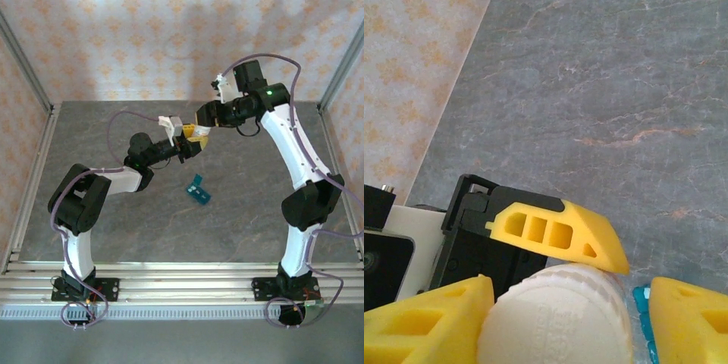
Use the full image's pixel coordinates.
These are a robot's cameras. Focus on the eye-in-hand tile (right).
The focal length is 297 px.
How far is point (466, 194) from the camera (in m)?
0.16
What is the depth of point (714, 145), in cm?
34.0
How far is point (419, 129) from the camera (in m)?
0.71
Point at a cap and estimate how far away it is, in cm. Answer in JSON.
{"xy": [553, 315], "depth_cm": 8.2}
